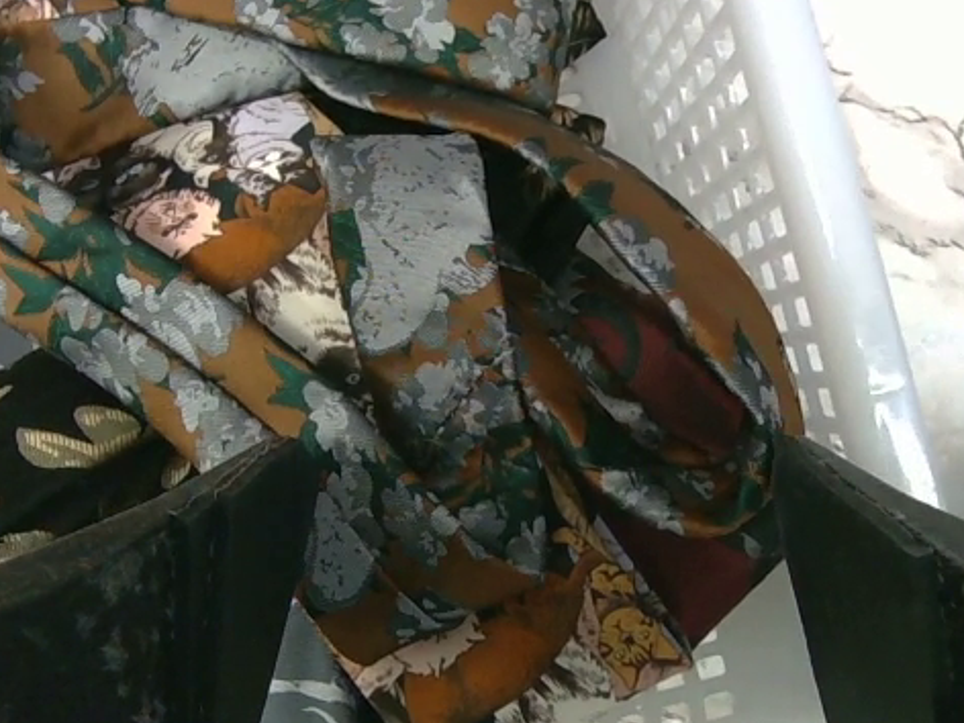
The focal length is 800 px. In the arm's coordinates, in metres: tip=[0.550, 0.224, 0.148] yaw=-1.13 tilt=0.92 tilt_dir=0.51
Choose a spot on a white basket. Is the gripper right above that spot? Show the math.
White basket: at (709, 88)
Spot straight below the gripper: (545, 450)
Gap right in the image ≈ 0.037 m
Gap up in the image ≈ 0.084 m
Image right, in the arm's axes = (cos(yaw), sin(yaw)) = (cos(-1.13), sin(-1.13)) = (0.427, -0.904)
Image up, in the arm's axes = (-sin(yaw), cos(yaw)) = (0.904, 0.427)
Move = gap right · image right + gap up · image up = 0.037 · (0.427, -0.904) + 0.084 · (0.904, 0.427) = (0.092, 0.002) m
Target = tip + move = (0.550, 0.224) + (0.092, 0.002) = (0.642, 0.226) m
Distance to move = √(0.092² + 0.002²) = 0.092 m
Lined up (within 0.02 m)? 0.092 ≥ 0.02, so no
